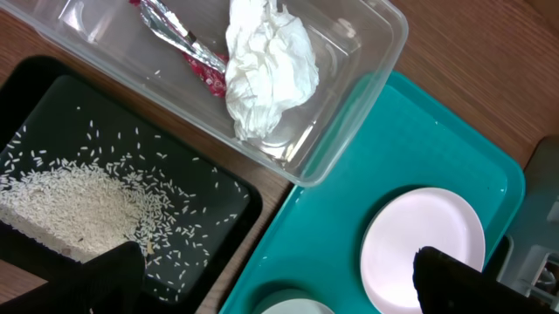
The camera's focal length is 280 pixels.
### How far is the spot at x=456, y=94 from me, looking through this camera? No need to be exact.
39 cm

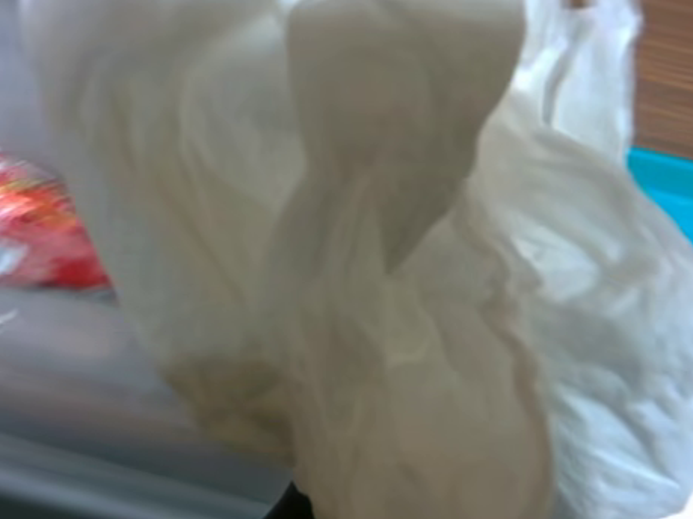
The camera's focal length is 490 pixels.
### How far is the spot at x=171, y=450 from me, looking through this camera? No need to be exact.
25 cm

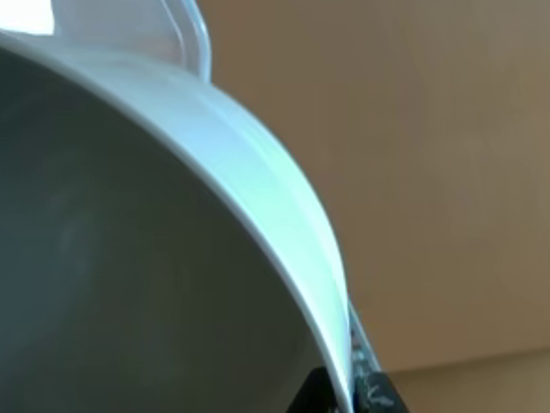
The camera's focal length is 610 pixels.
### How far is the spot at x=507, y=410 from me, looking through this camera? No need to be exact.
120 cm

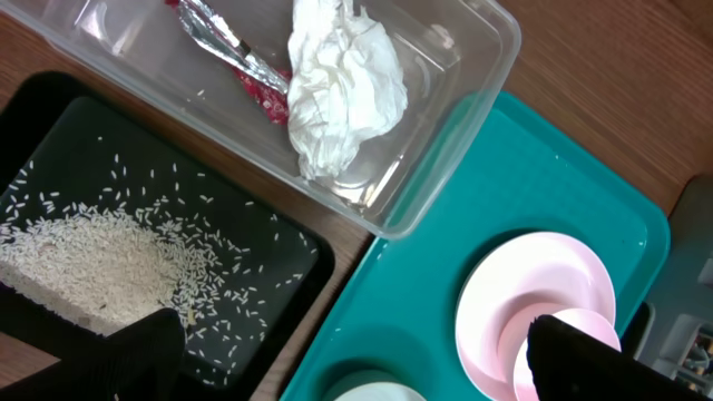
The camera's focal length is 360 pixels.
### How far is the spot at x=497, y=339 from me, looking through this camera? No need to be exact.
38 cm

